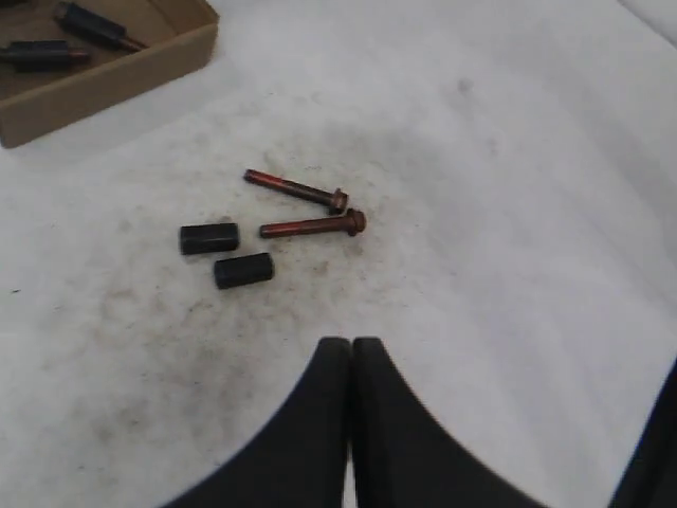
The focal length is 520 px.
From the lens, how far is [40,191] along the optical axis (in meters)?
0.311

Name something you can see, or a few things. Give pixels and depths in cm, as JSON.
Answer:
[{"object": "bolts", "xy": [308, 227], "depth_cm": 35.1}, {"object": "sleeves", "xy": [243, 271], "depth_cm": 31.5}]

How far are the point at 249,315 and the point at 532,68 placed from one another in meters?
0.393

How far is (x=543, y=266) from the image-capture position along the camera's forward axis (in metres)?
0.418

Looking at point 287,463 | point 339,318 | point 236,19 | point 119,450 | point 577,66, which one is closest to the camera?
point 287,463

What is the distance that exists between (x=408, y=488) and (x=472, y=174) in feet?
1.299

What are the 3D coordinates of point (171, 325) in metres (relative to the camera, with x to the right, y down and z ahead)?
(-0.096, 0.054, 0.301)

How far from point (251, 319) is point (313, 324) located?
4.0cm

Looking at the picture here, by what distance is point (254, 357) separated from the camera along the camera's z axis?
30.9 centimetres

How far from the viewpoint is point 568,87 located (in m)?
0.537

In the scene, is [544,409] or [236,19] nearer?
[544,409]

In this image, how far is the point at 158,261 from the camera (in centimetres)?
31.5

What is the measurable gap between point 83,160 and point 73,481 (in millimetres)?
183

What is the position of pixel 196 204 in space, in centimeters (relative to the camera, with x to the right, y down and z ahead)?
(-9.3, -1.7, 34.1)

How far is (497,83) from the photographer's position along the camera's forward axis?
503 mm

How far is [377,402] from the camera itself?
8.7cm

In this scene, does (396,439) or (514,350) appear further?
(514,350)

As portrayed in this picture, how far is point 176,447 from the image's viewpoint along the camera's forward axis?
0.275 meters
